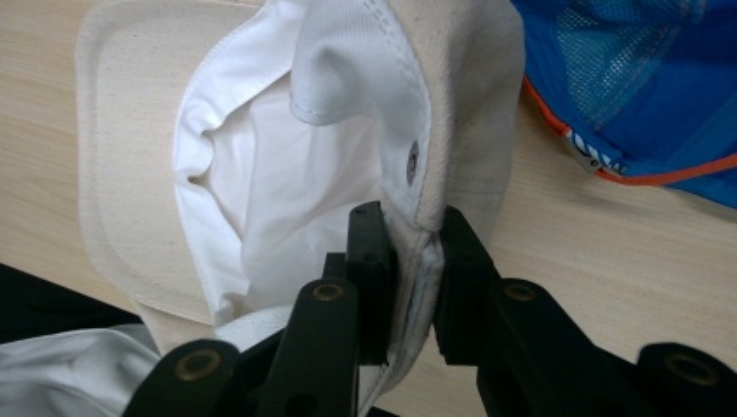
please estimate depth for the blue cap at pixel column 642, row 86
16.8 centimetres.

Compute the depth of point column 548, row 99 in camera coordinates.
15.8 centimetres.

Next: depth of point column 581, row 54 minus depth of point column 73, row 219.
-8.5 centimetres.

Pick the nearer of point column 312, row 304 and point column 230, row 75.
Point column 312, row 304.

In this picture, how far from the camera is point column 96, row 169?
24.8 centimetres.

